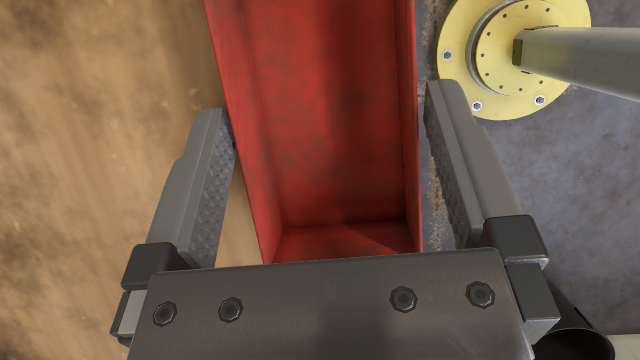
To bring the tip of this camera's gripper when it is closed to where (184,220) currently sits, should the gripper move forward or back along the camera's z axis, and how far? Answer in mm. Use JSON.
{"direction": "back", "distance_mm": 31}

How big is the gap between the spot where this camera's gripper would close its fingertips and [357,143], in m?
0.04

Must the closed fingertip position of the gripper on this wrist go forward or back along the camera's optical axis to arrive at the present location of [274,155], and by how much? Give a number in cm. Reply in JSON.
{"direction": "forward", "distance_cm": 3.6}

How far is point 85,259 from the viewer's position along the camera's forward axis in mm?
197

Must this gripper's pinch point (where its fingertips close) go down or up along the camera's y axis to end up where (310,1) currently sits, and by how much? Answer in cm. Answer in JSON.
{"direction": "up", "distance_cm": 4.4}

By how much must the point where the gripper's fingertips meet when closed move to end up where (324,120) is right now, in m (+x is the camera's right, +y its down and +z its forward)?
(0.000, -0.002, 0.028)

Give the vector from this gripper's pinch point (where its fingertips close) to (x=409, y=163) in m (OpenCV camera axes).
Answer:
(0.032, 0.017, 0.012)

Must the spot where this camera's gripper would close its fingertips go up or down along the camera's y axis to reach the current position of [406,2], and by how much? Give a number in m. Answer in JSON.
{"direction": "up", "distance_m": 0.030}

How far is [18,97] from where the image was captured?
164 mm

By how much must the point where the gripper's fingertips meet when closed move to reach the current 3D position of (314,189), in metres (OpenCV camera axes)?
(-0.004, 0.028, 0.041)

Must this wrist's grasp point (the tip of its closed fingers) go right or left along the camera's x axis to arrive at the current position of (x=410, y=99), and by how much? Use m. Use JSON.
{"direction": "right", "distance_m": 0.028}

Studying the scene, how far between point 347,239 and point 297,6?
9.7cm

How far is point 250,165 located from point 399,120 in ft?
0.21

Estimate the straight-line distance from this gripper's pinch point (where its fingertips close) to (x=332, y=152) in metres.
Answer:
0.04

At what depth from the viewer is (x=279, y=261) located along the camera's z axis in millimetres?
154

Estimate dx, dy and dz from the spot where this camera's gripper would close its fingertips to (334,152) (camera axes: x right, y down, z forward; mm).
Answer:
(5, 11, 34)

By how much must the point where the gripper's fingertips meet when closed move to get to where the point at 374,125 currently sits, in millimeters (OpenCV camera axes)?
(21, 0, 28)

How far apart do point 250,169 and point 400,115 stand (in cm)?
6.5

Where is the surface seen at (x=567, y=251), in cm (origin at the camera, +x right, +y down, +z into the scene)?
(78.0, 22.5, 116.2)

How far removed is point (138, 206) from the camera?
0.18 m
